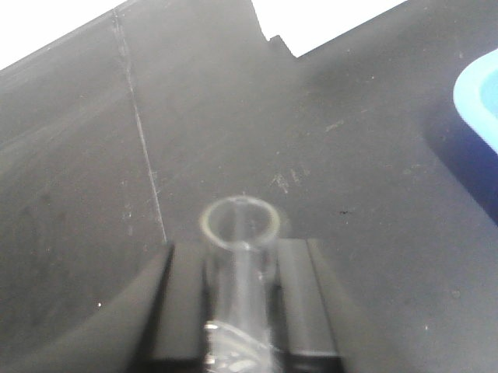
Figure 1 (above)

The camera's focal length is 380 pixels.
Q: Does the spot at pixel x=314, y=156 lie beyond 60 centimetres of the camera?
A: Nope.
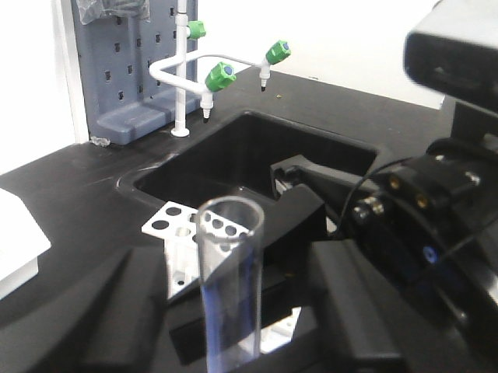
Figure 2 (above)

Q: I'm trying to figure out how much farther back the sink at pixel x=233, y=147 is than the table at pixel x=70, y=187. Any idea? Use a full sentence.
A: From the viewpoint, the sink at pixel x=233, y=147 is farther than the table at pixel x=70, y=187 by approximately 39.1 centimetres.
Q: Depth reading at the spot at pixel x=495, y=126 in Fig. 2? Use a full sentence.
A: The depth of the spot at pixel x=495, y=126 in Fig. 2 is 16.8 centimetres.
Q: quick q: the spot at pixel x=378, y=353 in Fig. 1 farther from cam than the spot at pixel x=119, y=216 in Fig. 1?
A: Nope.
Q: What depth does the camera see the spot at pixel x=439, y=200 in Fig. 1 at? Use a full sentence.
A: Seen from the camera, the spot at pixel x=439, y=200 in Fig. 1 lies at a depth of 24.1 centimetres.
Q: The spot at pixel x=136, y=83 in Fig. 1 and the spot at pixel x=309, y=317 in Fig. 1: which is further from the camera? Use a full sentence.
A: Of the two, the spot at pixel x=136, y=83 in Fig. 1 and the spot at pixel x=309, y=317 in Fig. 1, the farther is the spot at pixel x=136, y=83 in Fig. 1.
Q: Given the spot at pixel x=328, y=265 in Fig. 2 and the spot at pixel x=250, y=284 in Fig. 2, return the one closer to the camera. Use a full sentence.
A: Looking at the spot at pixel x=328, y=265 in Fig. 2 and the spot at pixel x=250, y=284 in Fig. 2, what sits nearer the lens is the spot at pixel x=328, y=265 in Fig. 2.
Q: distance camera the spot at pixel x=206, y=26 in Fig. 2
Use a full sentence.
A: The camera is separated from the spot at pixel x=206, y=26 in Fig. 2 by 119.1 centimetres.
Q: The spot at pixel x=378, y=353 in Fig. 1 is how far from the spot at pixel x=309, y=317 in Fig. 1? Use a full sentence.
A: The 3D distance between the spot at pixel x=309, y=317 in Fig. 1 and the spot at pixel x=378, y=353 in Fig. 1 comes to 1.4 centimetres.
